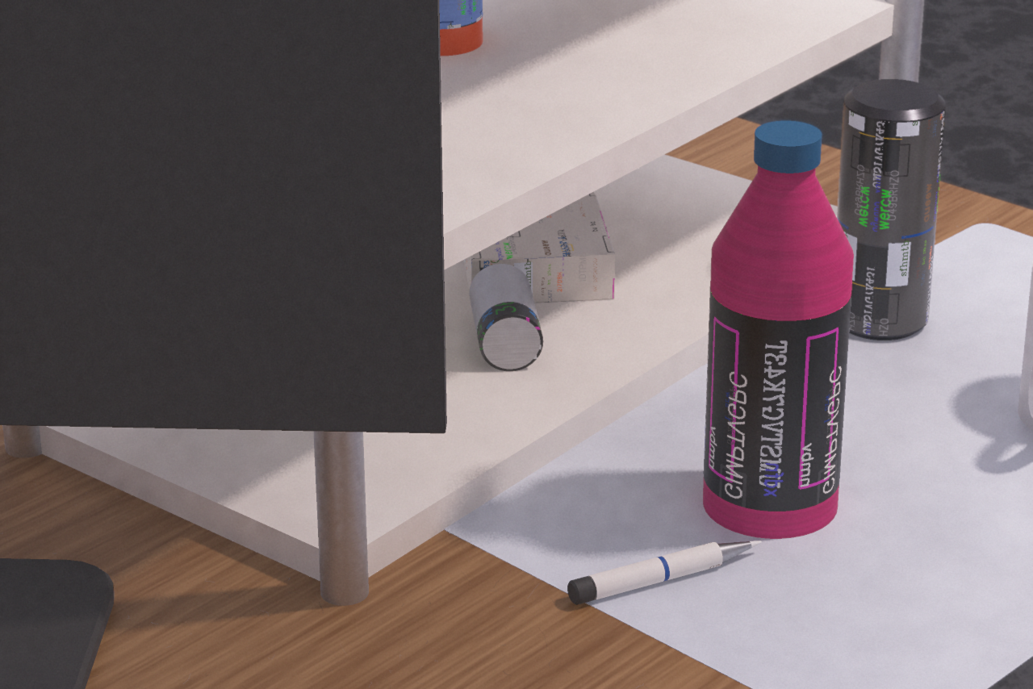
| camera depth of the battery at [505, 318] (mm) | 1302 |
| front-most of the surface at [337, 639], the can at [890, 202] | surface at [337, 639] |
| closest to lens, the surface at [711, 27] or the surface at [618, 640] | surface at [618, 640] |
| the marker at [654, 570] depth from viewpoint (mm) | 1162 |
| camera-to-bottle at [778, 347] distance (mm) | 1157 |
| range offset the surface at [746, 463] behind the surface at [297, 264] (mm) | 189 |
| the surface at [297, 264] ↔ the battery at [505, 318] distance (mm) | 313 |
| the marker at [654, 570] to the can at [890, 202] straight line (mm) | 287 |
